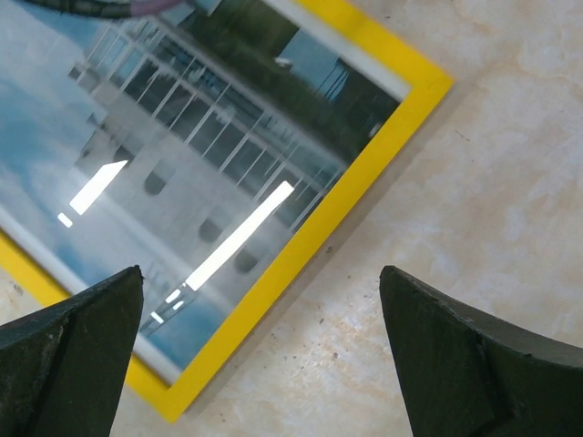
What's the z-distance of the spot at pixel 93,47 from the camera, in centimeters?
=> About 31.8 centimeters from the camera.
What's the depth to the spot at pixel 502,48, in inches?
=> 11.5 inches or so.
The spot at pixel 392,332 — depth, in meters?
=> It's 0.136 meters away.
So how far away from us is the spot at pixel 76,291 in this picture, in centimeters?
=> The camera is 33.4 centimeters from the spot at pixel 76,291.
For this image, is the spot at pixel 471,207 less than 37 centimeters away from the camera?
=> Yes
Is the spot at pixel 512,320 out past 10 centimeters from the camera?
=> Yes
